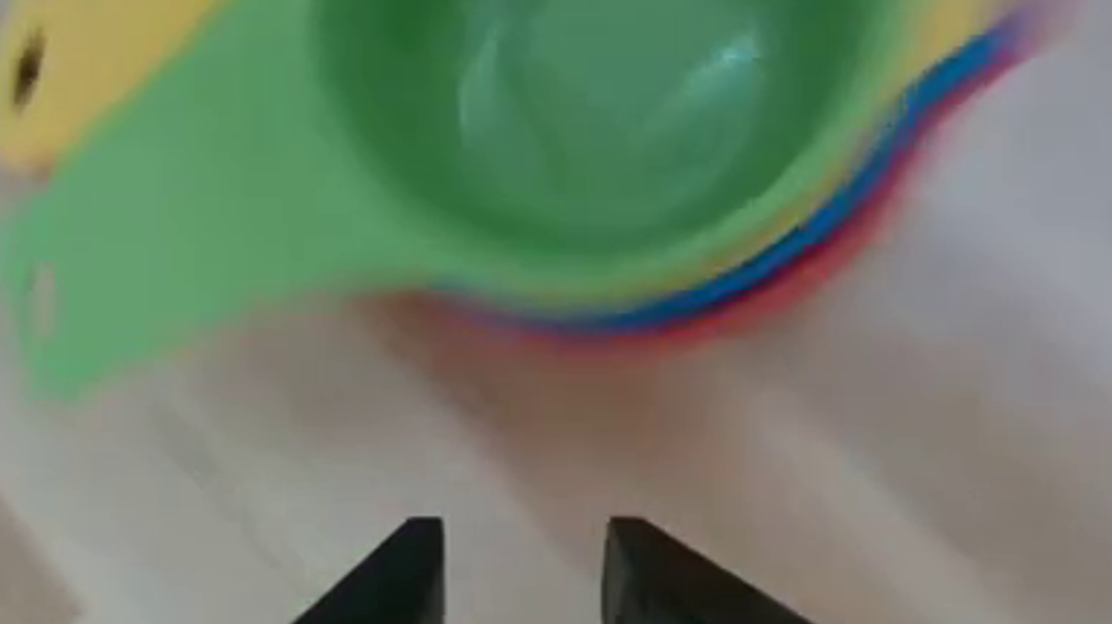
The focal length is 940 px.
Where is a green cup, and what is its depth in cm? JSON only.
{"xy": [463, 4], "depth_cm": 13.5}
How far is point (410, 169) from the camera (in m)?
0.12
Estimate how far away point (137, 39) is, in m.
0.13
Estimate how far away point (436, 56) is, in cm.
13.3
